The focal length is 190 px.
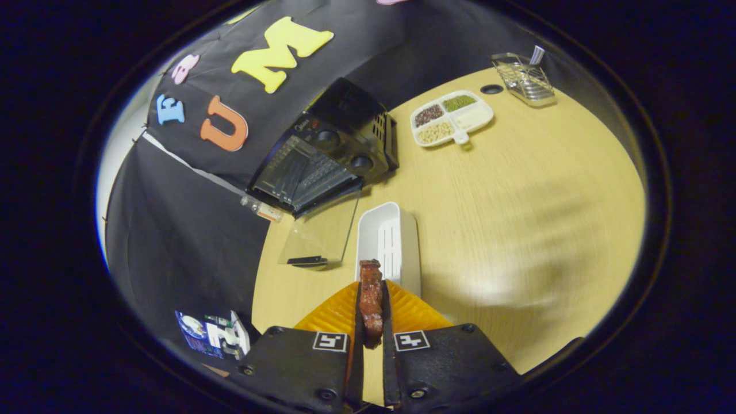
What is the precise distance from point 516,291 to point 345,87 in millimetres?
507

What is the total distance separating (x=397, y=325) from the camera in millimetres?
76

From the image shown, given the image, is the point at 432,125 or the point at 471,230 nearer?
the point at 471,230

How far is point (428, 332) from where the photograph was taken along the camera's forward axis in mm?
63

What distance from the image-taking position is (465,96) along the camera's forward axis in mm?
282

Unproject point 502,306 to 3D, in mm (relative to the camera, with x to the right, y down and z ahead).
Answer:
(126, 108, 121)

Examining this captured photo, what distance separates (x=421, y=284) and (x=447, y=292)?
0.120ft

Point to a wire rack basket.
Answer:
(524, 80)

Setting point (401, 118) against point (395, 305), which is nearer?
point (395, 305)

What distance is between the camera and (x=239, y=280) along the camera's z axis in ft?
2.512

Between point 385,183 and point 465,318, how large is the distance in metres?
0.298

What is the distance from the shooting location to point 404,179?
0.327 metres

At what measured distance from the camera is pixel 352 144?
26.7cm

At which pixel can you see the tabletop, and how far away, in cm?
[517,230], 15.3 cm

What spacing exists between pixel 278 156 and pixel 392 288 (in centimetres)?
31.4

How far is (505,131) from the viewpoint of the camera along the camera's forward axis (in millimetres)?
211

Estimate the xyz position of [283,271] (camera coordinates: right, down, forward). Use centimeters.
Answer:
(-27.5, 21.3, 48.8)

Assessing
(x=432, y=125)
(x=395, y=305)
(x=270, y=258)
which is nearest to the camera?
(x=395, y=305)

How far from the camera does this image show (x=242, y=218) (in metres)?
0.899
